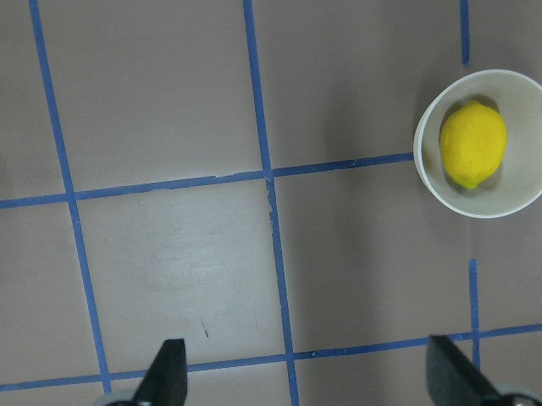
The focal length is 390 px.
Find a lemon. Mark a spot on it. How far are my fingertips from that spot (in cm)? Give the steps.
Where the fingertips would meet: pixel (303, 345), depth ≈ 16.0 cm
Lemon: pixel (472, 134), depth ≈ 40.9 cm
Forward = object depth - fingertip depth = 40.9 - 16.0 = 24.9 cm
Right of the fingertips ≈ 19.6 cm
Down from the fingertips ≈ -13.0 cm
Straight-line distance = √(forward² + right² + down²) = √(24.9² + 19.6² + (-13.0)²) = 34.3 cm
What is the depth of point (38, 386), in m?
0.510
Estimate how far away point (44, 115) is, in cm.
45.7
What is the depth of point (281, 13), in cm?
44.3
